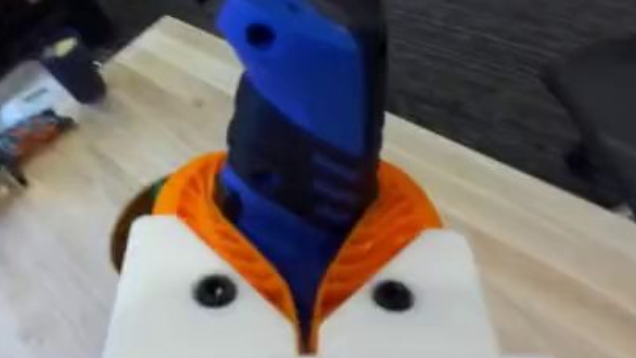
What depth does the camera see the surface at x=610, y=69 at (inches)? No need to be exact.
Approx. 41 inches
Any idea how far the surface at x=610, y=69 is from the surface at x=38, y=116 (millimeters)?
Approx. 995 millimeters
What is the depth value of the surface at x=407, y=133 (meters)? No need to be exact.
Approx. 0.72 meters
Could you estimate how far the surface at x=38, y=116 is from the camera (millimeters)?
Approx. 891 millimeters
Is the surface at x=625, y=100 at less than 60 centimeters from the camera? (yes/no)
No
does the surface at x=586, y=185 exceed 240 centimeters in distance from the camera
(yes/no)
No
